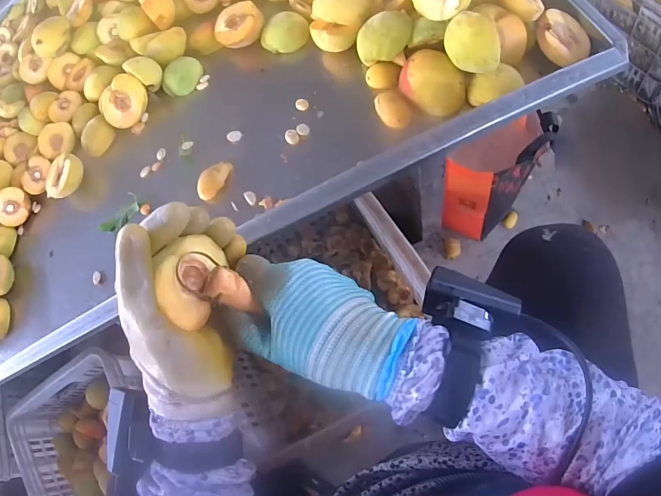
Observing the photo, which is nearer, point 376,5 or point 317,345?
point 317,345

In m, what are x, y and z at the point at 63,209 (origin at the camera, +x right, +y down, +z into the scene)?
(-0.375, -0.058, 0.495)

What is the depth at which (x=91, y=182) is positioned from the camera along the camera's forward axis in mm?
500

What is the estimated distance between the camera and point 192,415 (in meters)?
0.25

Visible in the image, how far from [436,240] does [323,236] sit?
0.22 meters

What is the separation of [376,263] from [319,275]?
18.66 inches

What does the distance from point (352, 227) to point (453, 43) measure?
0.48 m

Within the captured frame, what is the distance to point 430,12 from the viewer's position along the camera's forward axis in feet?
1.16

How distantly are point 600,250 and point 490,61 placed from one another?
192 millimetres

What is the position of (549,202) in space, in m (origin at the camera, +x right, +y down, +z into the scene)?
(0.440, -0.093, 0.740)

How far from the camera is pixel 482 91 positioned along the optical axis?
1.206ft

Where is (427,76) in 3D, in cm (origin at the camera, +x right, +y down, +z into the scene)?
(9.8, -16.6, 36.9)

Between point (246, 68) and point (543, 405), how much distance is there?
47.1cm

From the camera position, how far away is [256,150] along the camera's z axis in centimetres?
42.7

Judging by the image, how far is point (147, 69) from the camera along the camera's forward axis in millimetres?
453

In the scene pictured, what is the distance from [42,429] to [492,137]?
106.5cm

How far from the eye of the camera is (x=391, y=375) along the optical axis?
24.3 cm

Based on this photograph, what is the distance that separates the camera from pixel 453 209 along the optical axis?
0.66 meters

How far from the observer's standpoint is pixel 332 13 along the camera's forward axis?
40.1cm
